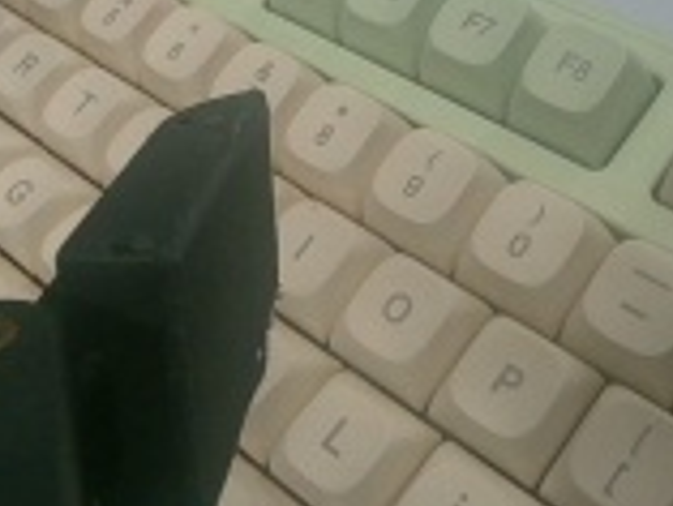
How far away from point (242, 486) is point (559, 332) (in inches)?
1.87

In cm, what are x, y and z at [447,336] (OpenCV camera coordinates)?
(1.6, 1.1, 13.0)

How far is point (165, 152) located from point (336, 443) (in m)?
0.05

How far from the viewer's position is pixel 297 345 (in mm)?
139

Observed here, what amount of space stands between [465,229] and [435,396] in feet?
0.08

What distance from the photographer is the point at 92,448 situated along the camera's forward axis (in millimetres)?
74

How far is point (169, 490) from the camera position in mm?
78

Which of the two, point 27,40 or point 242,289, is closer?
point 242,289

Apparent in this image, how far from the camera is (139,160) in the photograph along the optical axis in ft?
0.29

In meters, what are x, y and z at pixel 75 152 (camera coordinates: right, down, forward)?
(-0.046, -0.018, 0.171)

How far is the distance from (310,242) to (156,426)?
7.0cm

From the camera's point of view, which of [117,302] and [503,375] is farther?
[503,375]

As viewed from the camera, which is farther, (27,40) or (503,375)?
(27,40)

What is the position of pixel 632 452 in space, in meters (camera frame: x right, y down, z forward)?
(0.037, 0.025, 0.115)

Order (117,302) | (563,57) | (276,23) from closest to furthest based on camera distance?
(117,302)
(563,57)
(276,23)

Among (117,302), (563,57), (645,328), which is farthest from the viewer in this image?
(563,57)

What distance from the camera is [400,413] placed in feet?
0.42

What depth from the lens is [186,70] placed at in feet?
0.55

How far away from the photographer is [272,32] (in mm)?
175

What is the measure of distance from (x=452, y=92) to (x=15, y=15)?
0.10m

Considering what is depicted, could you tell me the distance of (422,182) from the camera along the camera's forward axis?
0.14 m

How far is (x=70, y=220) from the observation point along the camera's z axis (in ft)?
0.53

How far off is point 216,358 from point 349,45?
0.318ft
